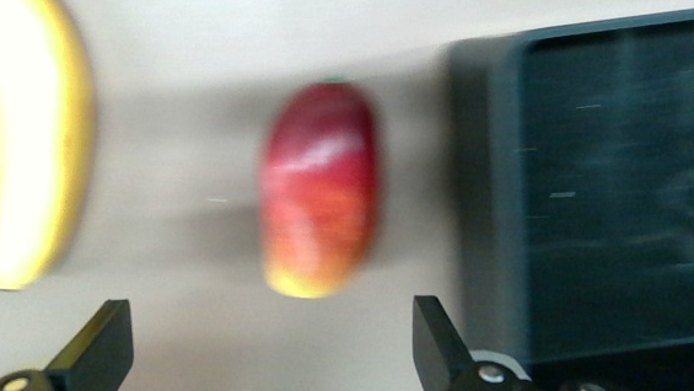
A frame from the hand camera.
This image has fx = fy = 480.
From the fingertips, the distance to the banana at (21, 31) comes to 18.2 centimeters.
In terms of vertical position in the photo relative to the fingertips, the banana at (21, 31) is further up.
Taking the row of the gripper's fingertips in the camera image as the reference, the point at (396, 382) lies below it.
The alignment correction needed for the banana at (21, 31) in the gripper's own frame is 12.9 centimeters to the left and 10.3 centimeters up.
